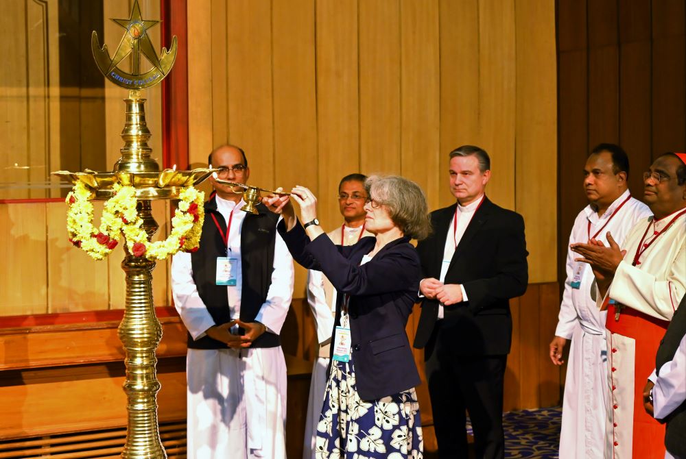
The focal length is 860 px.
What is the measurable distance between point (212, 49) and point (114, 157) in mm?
839

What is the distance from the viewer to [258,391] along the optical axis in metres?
4.12

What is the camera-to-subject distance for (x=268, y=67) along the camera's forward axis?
5145mm

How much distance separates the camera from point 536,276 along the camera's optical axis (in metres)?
6.10

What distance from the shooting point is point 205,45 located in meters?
4.94

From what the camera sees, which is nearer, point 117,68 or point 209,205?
point 117,68

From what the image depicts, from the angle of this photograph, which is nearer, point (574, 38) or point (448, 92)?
point (448, 92)

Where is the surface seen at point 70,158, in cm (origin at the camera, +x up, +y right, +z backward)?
(39, -152, -479)

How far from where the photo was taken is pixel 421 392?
557cm

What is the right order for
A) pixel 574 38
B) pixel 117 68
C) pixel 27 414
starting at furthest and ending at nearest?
pixel 574 38 > pixel 27 414 > pixel 117 68

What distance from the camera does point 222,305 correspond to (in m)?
4.10

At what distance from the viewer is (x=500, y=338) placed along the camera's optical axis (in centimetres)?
425

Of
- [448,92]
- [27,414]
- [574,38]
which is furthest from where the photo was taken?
[574,38]

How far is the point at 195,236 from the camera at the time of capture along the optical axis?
298 cm

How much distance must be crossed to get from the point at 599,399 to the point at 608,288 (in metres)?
0.97

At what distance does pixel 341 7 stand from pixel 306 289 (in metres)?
1.83

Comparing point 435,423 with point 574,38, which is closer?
point 435,423

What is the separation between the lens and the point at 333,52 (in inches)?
211

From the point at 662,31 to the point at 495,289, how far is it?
135 inches

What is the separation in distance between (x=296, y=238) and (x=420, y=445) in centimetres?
94

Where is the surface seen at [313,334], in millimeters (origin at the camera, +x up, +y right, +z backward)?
(-635, -176, -5191)

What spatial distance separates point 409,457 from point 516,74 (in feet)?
11.5

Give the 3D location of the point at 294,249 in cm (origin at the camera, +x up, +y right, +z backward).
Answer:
(-8, -19, -345)
